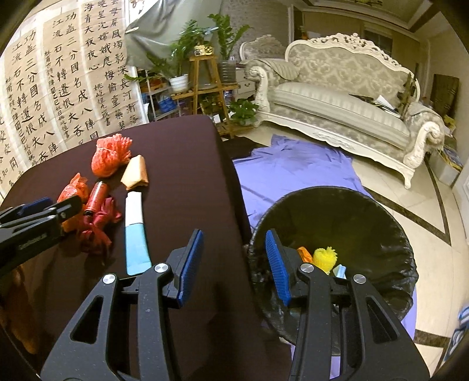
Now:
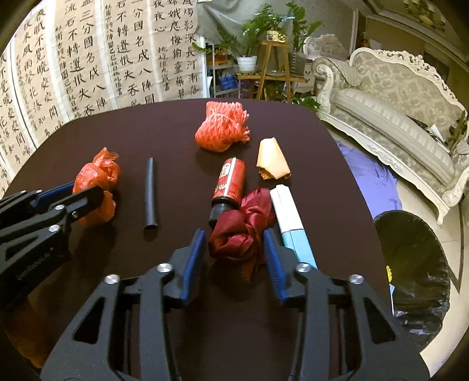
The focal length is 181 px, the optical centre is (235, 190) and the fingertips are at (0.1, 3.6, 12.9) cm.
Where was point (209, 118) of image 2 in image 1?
[95, 153]
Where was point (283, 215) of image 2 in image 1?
[128, 214]
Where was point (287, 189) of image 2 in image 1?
[138, 194]
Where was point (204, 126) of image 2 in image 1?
[93, 160]
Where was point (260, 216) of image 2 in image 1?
[102, 217]
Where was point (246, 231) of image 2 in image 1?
[91, 227]
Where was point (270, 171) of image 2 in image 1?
[125, 183]
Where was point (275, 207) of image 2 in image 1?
[125, 209]
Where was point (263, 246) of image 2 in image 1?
[111, 238]
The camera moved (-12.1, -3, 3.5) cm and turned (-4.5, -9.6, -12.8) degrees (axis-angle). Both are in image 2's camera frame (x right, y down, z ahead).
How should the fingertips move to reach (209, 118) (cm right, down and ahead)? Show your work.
Same point in image 1: (95, 153)
Lens distortion: too large to triangulate
Depth ~ 19.4 cm
Right of the camera ~ -3.0 cm
Down from the camera ~ -8.1 cm
From the fingertips = (right, down, depth) - fingertips = (-3.0, -8.1, 19.4) - (0.1, 3.6, 12.9) = (-3.1, -11.7, 6.5) cm
Would the fingertips close on that exact spot? no
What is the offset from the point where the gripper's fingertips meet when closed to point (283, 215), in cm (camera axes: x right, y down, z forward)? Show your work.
Same point in image 1: (128, 214)
Lens distortion: too large to triangulate
Depth ~ 14.3 cm
Right of the camera ~ 3.9 cm
Down from the camera ~ 2.1 cm
From the fingertips = (right, down, depth) - fingertips = (3.9, 2.1, 14.3) - (0.1, 3.6, 12.9) = (3.8, -1.5, 1.4) cm
Would the fingertips close on that exact spot? no
